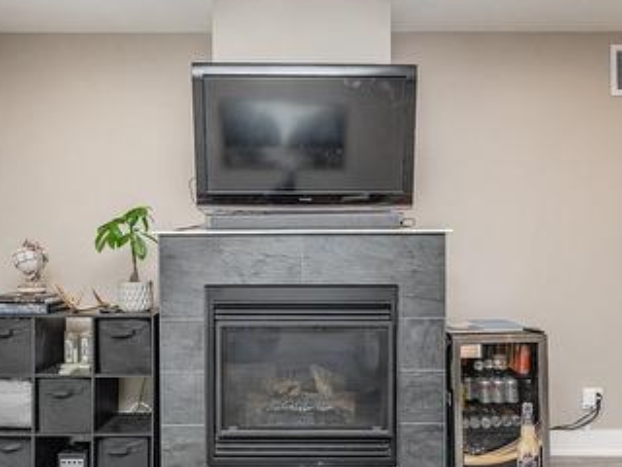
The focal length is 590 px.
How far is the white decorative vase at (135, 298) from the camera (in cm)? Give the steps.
Edge pixels: (117, 297), (153, 297)
Real size ≈ 18.2 cm
Size in pixels = 153 - 117 = 36 px
Distance = focal length * real size / size in pixels = 590 * 18.2 / 36 = 298.3 cm
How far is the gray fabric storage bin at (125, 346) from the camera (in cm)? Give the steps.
Edge pixels: (96, 346), (153, 346)
Real size ≈ 27.9 cm
Size in pixels = 153 - 96 = 57 px
Distance = focal length * real size / size in pixels = 590 * 27.9 / 57 = 288.8 cm
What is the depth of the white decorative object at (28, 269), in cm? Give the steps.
Edge pixels: (29, 239), (29, 293)
Real size ≈ 28.2 cm
Size in pixels = 293 - 239 = 54 px
Distance = focal length * real size / size in pixels = 590 * 28.2 / 54 = 308.1 cm
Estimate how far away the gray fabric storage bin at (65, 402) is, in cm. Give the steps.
Edge pixels: (65, 377), (65, 433)
Real size ≈ 27.3 cm
Size in pixels = 433 - 377 = 56 px
Distance = focal length * real size / size in pixels = 590 * 27.3 / 56 = 287.6 cm
